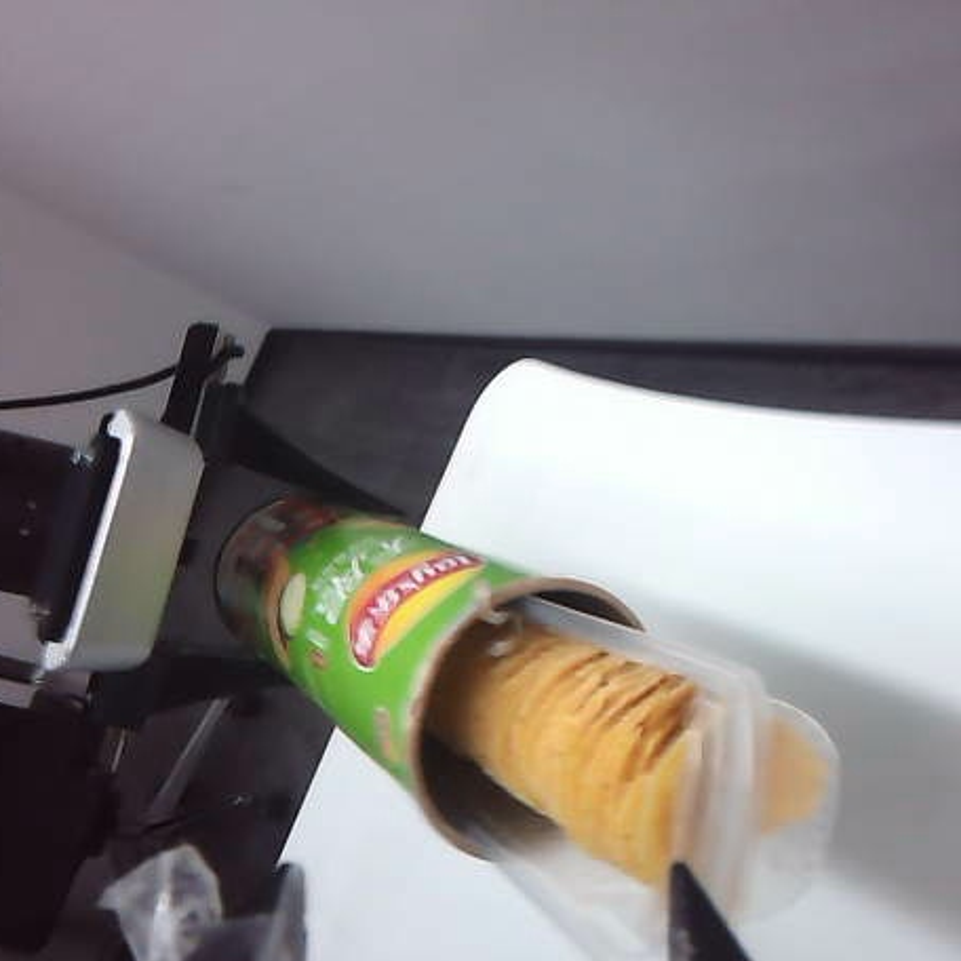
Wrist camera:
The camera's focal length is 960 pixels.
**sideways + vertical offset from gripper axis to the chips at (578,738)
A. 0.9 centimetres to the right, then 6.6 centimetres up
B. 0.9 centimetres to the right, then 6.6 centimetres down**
B

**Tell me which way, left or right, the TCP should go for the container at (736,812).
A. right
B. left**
A

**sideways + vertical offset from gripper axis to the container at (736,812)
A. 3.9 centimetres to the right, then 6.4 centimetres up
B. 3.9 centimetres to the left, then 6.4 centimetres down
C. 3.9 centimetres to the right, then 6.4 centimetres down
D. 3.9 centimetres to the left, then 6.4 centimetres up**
C

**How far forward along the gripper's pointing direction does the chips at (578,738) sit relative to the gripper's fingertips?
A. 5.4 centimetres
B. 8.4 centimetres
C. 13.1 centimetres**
B

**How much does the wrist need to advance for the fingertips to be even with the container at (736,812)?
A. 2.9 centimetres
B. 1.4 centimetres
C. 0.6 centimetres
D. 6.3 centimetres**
D

